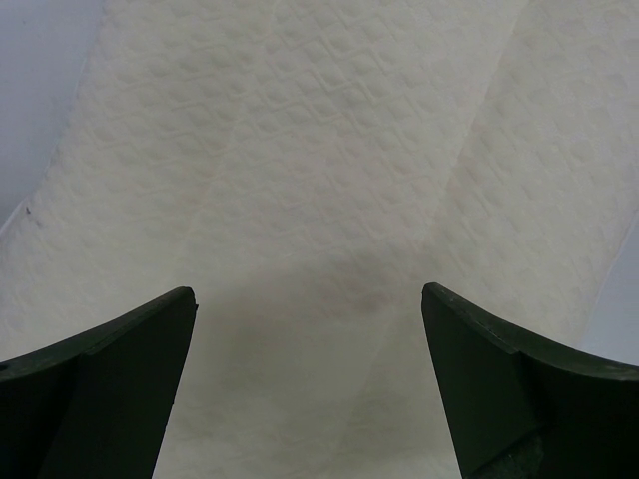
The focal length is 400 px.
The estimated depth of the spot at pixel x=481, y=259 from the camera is 19.6 cm.
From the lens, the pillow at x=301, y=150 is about 20.7 cm away.
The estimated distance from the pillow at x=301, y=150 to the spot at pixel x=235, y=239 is 5.8 cm.
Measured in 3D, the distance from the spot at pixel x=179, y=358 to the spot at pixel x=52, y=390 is 6.0 cm.
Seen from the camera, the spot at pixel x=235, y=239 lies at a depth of 20.9 cm.
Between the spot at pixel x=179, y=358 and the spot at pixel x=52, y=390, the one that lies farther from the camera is the spot at pixel x=179, y=358.
